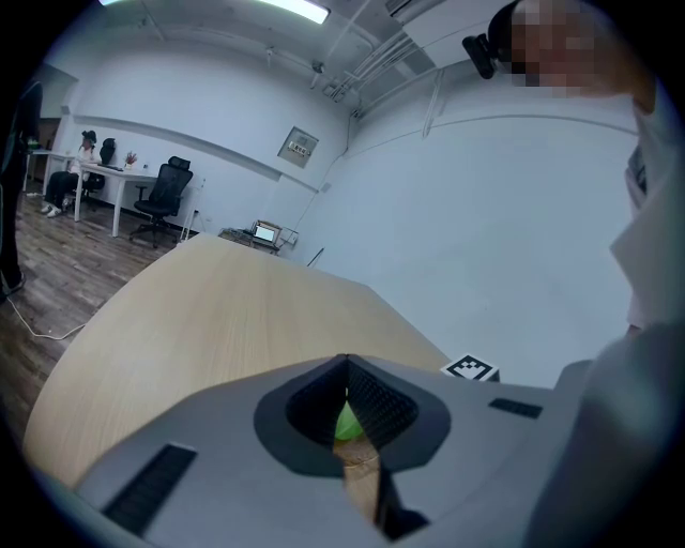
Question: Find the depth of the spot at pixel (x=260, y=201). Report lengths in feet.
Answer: Approx. 7.5 ft

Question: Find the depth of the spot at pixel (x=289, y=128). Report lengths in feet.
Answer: Approx. 6.3 ft

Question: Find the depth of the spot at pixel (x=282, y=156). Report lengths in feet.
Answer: Approx. 6.8 ft

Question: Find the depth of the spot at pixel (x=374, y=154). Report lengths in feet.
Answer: Approx. 5.1 ft

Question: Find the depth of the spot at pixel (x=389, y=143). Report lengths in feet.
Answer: Approx. 4.5 ft

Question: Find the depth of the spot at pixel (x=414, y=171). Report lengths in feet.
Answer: Approx. 3.3 ft

